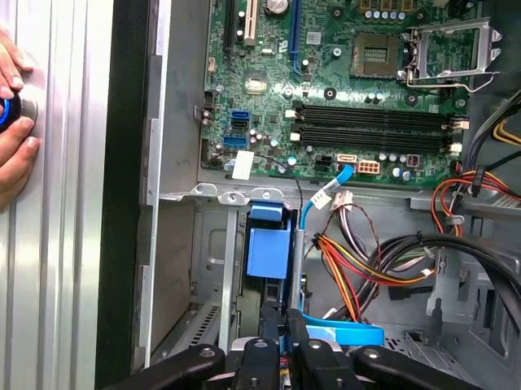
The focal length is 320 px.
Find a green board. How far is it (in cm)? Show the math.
Location: (322, 34)
Opposite edges: (206, 78), (467, 96)
Apparent span = sqrt((467 - 206)**2 + (96 - 78)**2) = 262 px
True span ~ 24.6 cm
Distance = focal length * true span / apparent span = 320 * 24.6 / 262 = 30.0 cm
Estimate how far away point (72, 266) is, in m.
0.36
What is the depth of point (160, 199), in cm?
17.6
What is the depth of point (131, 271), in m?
0.17
